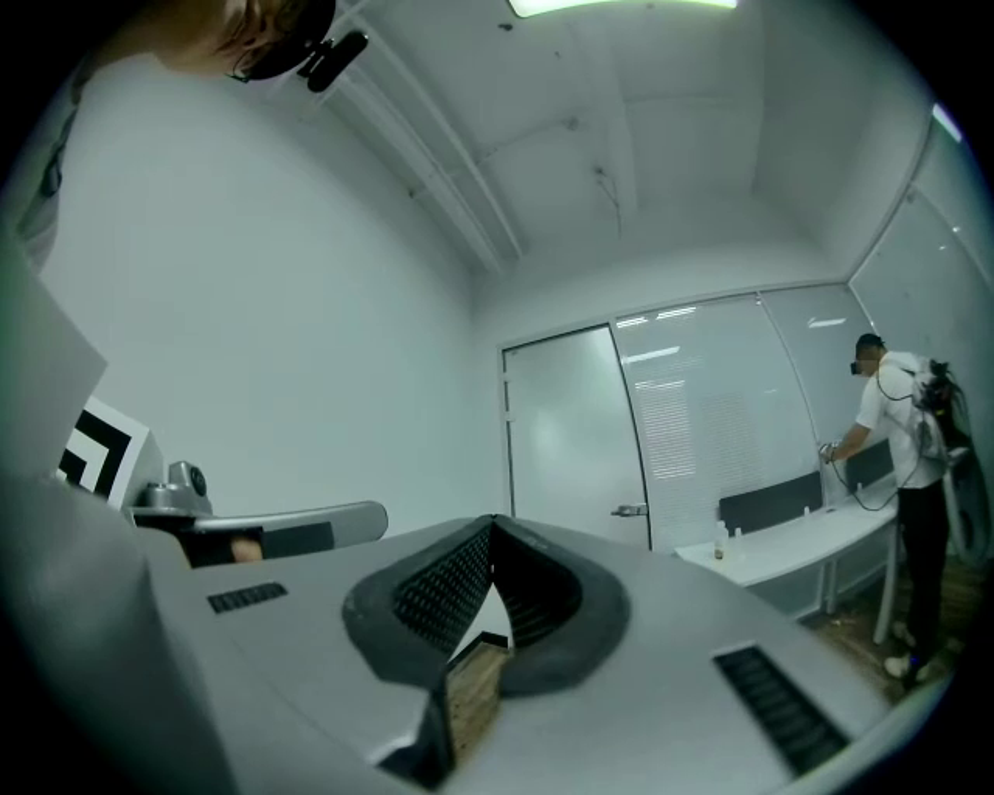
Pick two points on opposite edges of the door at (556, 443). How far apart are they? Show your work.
Actual size ≈ 90.4 cm
Edges: (508, 449), (635, 434)
Size in pixels = √((635 - 508)² + (449 - 434)²) = 128 px
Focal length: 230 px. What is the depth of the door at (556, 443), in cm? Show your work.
Depth = focal length · actual size / size in pixels = 230 · 90.4 / 128 = 162.4 cm
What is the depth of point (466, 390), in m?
1.92
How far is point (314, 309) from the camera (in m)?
0.84
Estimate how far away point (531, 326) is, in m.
1.96
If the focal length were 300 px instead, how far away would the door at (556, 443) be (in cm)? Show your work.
Depth = focal length · actual size / size in pixels = 300 · 90.4 / 128 = 211.9 cm
